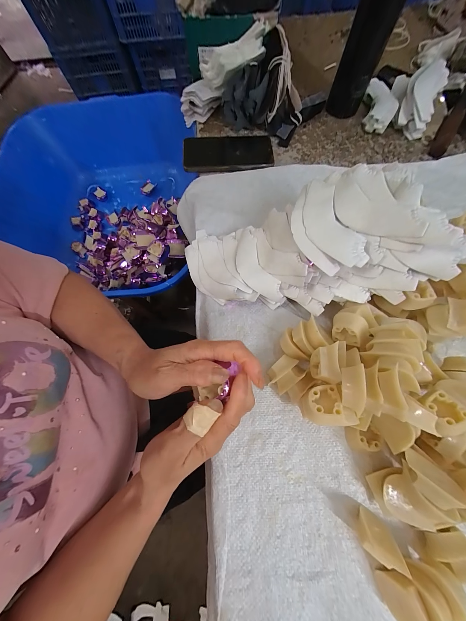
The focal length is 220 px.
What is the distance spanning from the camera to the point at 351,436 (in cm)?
25.0

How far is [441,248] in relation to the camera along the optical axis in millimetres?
208

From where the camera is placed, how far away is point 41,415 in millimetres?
180

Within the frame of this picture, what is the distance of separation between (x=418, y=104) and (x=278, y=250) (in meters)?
0.43

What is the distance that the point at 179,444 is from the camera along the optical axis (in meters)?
0.17

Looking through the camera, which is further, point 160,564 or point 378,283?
point 160,564

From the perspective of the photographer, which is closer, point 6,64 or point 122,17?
point 122,17

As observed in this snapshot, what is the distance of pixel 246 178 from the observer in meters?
0.37

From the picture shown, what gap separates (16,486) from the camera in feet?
0.52

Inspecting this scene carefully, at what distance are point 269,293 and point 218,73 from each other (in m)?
0.44

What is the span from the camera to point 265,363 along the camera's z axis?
0.28m

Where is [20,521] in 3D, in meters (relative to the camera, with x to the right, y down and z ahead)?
(-0.153, 0.152, 0.155)

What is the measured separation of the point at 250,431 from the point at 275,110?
0.55 metres

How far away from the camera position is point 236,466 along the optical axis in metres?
0.25

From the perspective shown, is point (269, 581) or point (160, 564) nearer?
point (269, 581)

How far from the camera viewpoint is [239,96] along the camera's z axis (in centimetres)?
37.9

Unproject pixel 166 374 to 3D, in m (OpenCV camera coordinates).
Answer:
(-0.055, 0.052, 0.175)

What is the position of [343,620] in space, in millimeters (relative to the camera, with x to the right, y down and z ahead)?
(107, 301, 209)

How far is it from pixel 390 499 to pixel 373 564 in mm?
70

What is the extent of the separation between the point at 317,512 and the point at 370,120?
25.43 inches

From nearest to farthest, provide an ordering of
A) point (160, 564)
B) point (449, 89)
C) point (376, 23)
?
point (376, 23) < point (449, 89) < point (160, 564)

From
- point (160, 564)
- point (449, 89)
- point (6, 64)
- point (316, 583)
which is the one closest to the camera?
point (316, 583)

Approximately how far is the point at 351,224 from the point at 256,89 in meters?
0.33
